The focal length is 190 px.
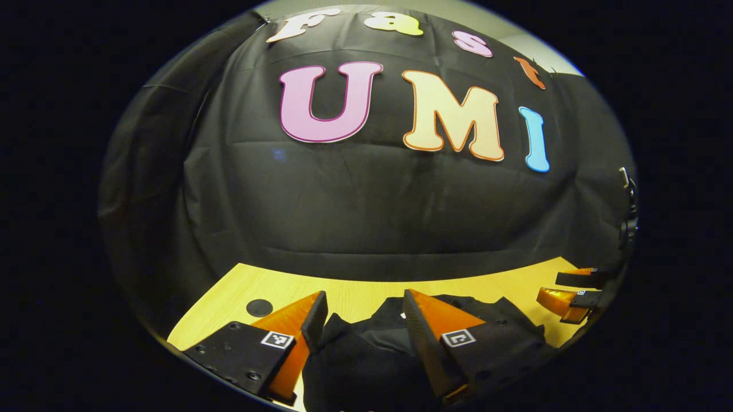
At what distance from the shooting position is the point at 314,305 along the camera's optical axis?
0.111 metres

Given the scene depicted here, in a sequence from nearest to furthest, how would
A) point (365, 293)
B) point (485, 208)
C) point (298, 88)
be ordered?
1. point (365, 293)
2. point (298, 88)
3. point (485, 208)

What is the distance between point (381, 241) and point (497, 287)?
342 millimetres

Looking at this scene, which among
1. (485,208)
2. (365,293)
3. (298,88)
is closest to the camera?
(365,293)

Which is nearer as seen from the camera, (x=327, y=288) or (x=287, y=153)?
(x=327, y=288)

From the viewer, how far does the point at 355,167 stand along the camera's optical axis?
0.430 meters

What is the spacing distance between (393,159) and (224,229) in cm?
57.5

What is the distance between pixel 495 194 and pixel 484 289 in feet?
1.028

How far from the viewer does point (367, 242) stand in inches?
18.98

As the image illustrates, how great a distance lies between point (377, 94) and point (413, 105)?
3.93 inches

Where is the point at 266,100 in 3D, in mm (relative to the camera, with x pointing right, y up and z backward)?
(-290, 354, -377)

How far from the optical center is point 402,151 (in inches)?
16.48

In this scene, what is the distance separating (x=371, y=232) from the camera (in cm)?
47.4

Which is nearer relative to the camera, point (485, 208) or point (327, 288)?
point (327, 288)

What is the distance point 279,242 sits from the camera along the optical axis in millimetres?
487

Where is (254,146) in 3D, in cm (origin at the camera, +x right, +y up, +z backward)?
(-31.2, 19.4, -41.0)

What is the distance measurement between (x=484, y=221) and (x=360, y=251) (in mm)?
392

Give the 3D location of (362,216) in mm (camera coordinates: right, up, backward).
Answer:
(-11, -25, -463)

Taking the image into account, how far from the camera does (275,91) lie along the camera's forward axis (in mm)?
371

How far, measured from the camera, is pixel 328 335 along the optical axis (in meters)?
0.190

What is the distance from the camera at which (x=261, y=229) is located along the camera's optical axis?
47.6 centimetres

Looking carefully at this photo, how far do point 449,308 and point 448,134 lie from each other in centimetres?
45.6

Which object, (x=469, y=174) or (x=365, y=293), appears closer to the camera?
(x=365, y=293)
